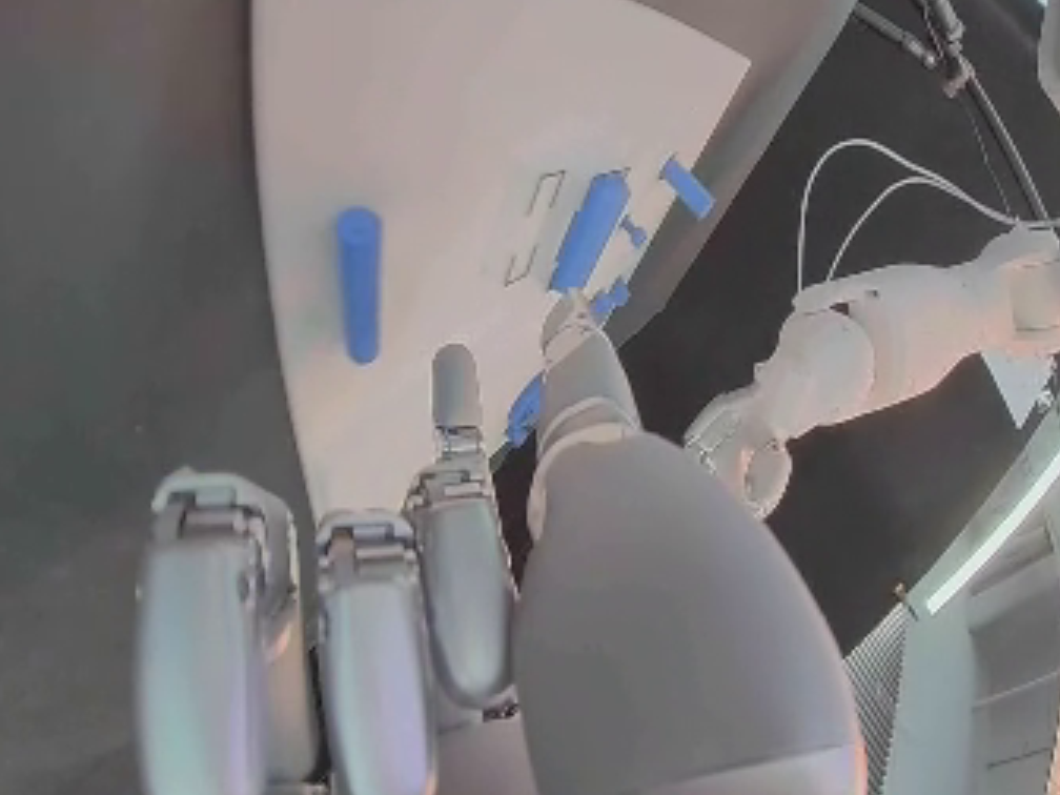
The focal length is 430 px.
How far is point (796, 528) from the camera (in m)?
1.114
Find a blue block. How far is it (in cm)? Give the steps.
Position in the image: (361, 282)
Edge pixels: (358, 206), (358, 361)
Size in pixels = 361 - 206 = 155 px
Real size ≈ 4.6 cm
Depth = focal length · real size / size in pixels = 430 · 4.6 / 155 = 12.8 cm
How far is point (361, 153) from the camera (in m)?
0.105
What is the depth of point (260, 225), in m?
0.097
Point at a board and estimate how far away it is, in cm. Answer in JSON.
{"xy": [436, 55], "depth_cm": 10.0}
